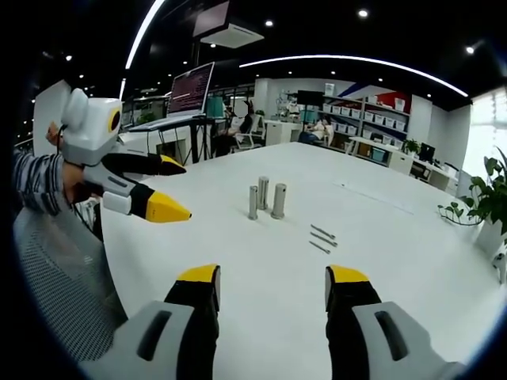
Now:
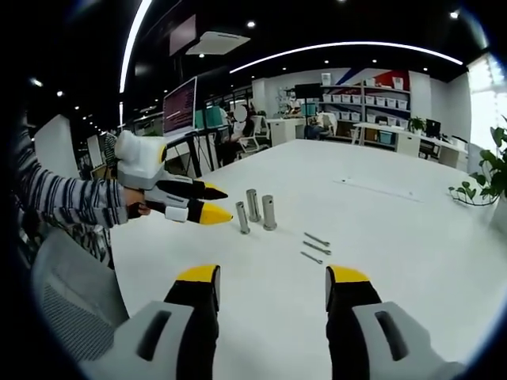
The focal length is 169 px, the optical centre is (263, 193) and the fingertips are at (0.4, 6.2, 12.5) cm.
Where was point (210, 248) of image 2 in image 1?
[214, 233]
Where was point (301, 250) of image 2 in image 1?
[308, 239]
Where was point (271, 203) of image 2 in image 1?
[284, 191]
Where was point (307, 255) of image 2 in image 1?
[315, 245]
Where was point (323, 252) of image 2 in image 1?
[330, 243]
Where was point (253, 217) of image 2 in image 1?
[261, 205]
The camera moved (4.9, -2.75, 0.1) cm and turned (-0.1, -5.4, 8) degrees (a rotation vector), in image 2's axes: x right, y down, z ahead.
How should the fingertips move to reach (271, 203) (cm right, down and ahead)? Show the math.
Same point in image 1: (284, 191)
Lens distortion: small
Without the rotation = (284, 191) rotated by (0.1, 5.4, -8) degrees = (300, 187)
Parallax in x = 300 - 271 = 29 px
Pixels from centre = 300 - 263 = 37 px
Depth = (focal length * move right - pixels from centre * move ahead) / parallax = (169 * 4.9 - 37 * 0.1) / 29 = (828.1 - 3.7) / 29 = 824.4 / 29 = 28.4 cm
Right of the camera ~ 1.4 cm
Down from the camera ~ 1.5 cm
Offset = (right, down, depth) - fingertips = (1.4, 1.5, 28.4) - (0.4, 6.2, 12.5) = (1.0, -4.7, 15.9) cm
Between the fingers? no
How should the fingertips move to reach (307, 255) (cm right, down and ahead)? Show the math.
Same point in image 1: (315, 245)
Lens distortion: small
Without the rotation = (315, 245) rotated by (0.1, 5.4, -8) degrees = (340, 237)
Parallax in x = 340 - 307 = 33 px
Pixels from centre = 340 - 263 = 77 px
Depth = (focal length * move right - pixels from centre * move ahead) / parallax = (169 * 4.9 - 77 * 0.1) / 33 = (828.1 - 7.7) / 33 = 820.4 / 33 = 24.9 cm
Right of the camera ~ 7.0 cm
Down from the camera ~ 9.8 cm
Offset = (right, down, depth) - fingertips = (7.0, 9.8, 24.9) - (0.4, 6.2, 12.5) = (6.6, 3.6, 12.4) cm
Between the fingers? no
